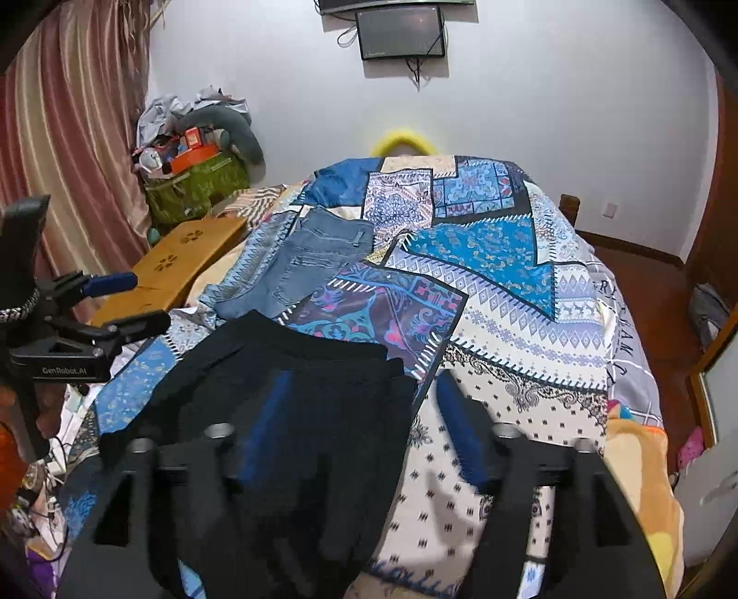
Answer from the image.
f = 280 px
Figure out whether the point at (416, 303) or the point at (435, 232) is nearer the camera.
the point at (416, 303)
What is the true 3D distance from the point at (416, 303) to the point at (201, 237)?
roughly 72.4 centimeters
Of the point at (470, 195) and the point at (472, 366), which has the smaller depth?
the point at (472, 366)
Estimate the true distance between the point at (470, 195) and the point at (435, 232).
roughly 25.5 centimeters
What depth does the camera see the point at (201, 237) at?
roughly 76.6 centimeters
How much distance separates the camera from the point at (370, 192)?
roughly 67.5 centimeters
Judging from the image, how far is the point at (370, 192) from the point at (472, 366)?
roughly 52.1 centimeters
